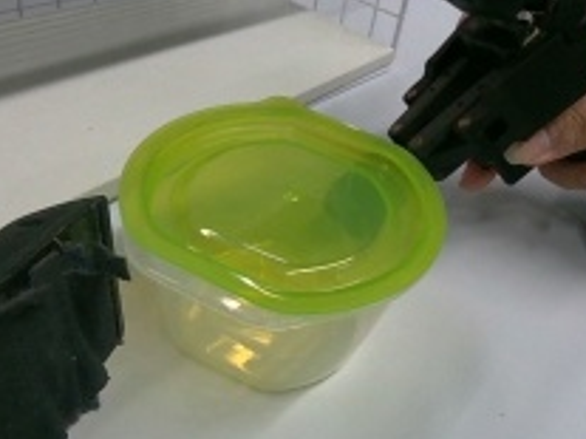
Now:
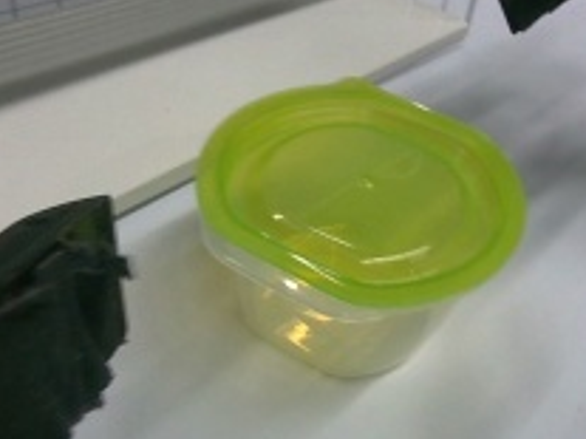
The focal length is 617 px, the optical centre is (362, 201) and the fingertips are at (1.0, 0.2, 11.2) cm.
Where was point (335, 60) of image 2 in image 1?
[263, 82]
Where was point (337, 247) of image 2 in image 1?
[264, 261]
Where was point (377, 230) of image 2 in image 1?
[303, 242]
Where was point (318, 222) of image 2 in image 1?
[245, 236]
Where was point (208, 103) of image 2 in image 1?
[131, 122]
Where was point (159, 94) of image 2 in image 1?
[82, 114]
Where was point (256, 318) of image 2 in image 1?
[181, 335]
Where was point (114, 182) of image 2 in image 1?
[31, 201]
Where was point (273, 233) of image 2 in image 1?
[199, 247]
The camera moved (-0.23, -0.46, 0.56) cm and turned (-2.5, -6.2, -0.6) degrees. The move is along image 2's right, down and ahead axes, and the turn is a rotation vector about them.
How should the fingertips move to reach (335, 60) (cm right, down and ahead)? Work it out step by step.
Match in image 1: (263, 82)
Lens distortion: small
With the camera's turn undone = (263, 82) rotated by (2.5, 6.2, 0.6) degrees = (331, 55)
Parallax in y = 55 - 60 = -5 px, too small to triangulate
Estimated depth: about 35.4 cm
Right of the camera = (x - centre x) * depth / focal length = (335 - 362) * 35.4 / 617 = -1.5 cm
Down from the camera = (y - centre y) * depth / focal length = (60 - 201) * 35.4 / 617 = -8.1 cm
From the fingertips = (right, down, depth) - fingertips = (-1.5, -8.1, 35.4) - (1.0, 0.2, 11.2) = (-2.5, -8.3, 24.2) cm
Between the fingers? no
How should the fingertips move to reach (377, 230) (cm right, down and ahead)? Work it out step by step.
Match in image 1: (303, 242)
Lens distortion: small, but there's too little parallax to triangulate reliably
Estimated depth: about 18.8 cm
Right of the camera = (x - centre x) * depth / focal length = (377 - 362) * 18.8 / 617 = 0.5 cm
Down from the camera = (y - centre y) * depth / focal length = (230 - 201) * 18.8 / 617 = 0.9 cm
From the fingertips = (right, down, depth) - fingertips = (0.5, 0.9, 18.8) - (1.0, 0.2, 11.2) = (-0.5, 0.7, 7.6) cm
Between the fingers? no
